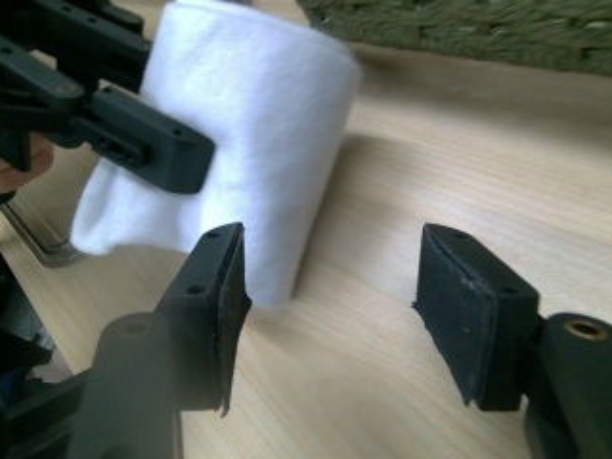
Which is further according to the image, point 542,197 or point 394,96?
point 394,96

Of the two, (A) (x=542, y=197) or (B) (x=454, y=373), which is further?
(A) (x=542, y=197)

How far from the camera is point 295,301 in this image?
150 millimetres

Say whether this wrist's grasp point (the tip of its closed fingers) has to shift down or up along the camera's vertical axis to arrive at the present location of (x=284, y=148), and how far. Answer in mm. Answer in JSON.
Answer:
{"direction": "up", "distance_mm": 31}

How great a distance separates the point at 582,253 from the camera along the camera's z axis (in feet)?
0.37

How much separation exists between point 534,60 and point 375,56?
64 millimetres

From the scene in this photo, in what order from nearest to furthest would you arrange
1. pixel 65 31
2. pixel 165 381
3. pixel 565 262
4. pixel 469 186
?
pixel 165 381
pixel 565 262
pixel 469 186
pixel 65 31

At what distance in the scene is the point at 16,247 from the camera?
0.26m

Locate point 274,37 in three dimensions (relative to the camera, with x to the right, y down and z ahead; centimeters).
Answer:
(-0.9, -5.6, 12.0)

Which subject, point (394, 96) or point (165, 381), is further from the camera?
point (394, 96)

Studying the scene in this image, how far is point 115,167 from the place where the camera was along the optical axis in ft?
0.48

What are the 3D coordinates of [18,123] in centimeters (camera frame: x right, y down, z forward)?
(-8.7, -3.2, 12.2)

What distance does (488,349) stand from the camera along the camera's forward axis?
71 mm

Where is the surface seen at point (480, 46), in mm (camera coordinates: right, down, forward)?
(61, -64, 146)

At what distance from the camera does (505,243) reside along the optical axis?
124mm

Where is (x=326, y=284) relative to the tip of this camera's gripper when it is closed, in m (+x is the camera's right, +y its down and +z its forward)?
(0.001, 0.013, 0.034)

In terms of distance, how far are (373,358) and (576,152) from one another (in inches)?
3.41

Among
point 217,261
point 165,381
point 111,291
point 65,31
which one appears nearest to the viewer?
point 165,381

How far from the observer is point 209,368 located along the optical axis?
7.2cm

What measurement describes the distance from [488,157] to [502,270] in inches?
2.84

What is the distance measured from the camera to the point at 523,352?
71mm

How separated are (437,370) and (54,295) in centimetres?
20.3

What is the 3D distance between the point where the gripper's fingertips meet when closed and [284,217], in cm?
2.8

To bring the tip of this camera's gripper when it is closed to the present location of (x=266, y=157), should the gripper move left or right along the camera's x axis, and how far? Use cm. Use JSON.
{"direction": "left", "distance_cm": 1.8}

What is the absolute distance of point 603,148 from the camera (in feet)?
0.40

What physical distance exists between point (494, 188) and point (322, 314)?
0.07 m

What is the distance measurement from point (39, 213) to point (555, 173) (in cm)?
28.2
